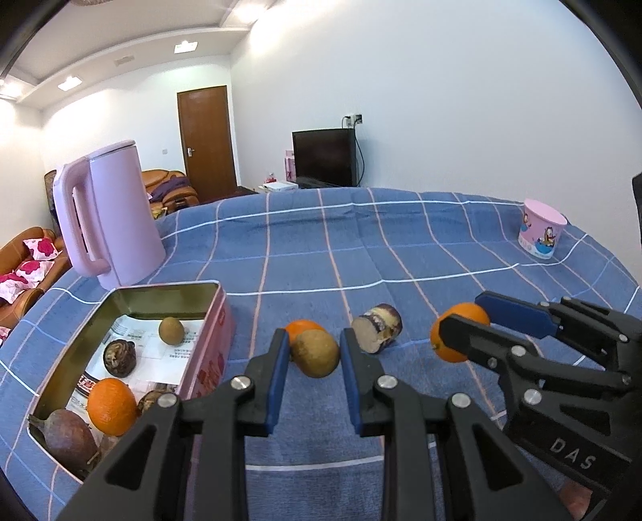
1. Assuming grippers parked at each side edge of the image and the closer one picks things up, will the right gripper pick up the pink kettle?
No
2. If the pink kettle got shoved away from the brown kiwi, would it move to the right from the camera's view?
No
3. If both were the same real size, which would look smaller in the photo: the pink kettle or the brown kiwi?
The pink kettle
